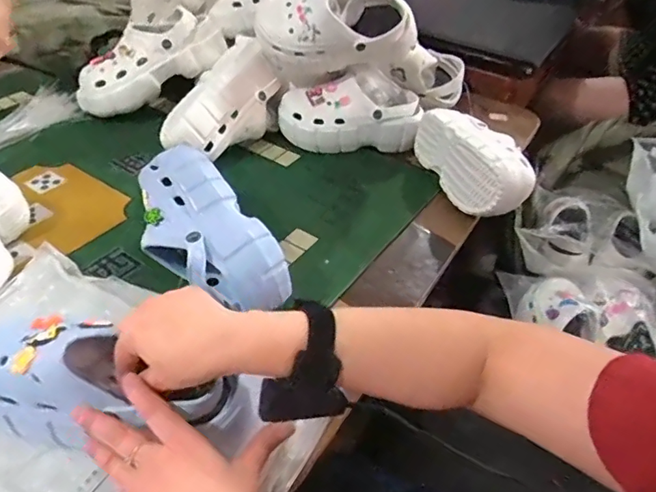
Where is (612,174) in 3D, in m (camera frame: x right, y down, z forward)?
(0.788, -0.198, 1.318)

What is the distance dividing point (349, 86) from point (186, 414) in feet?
2.049

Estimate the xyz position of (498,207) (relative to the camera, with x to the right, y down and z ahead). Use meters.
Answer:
(0.245, -0.056, 0.699)

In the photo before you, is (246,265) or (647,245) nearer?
(246,265)

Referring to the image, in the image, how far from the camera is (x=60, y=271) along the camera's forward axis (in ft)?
2.069

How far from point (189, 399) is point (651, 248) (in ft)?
2.897

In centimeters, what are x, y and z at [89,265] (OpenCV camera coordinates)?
(-31.1, 2.5, 68.4)

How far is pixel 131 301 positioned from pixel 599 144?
1.147m

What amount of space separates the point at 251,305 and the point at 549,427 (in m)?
0.327

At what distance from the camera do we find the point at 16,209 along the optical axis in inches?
27.71

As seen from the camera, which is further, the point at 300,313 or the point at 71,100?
the point at 71,100

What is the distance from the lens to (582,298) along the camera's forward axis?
85.9 cm

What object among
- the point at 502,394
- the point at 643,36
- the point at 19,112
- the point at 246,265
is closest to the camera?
the point at 502,394

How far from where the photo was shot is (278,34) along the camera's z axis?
2.642 ft

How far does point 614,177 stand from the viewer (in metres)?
1.327

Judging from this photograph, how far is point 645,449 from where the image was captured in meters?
0.268

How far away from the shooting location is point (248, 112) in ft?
2.840

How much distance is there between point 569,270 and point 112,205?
818 millimetres

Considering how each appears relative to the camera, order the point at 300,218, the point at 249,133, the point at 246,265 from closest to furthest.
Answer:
the point at 246,265, the point at 300,218, the point at 249,133

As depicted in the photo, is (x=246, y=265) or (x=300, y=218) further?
(x=300, y=218)

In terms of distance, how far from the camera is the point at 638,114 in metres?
1.320

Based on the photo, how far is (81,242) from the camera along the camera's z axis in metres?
0.721

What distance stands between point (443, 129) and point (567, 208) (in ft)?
1.325
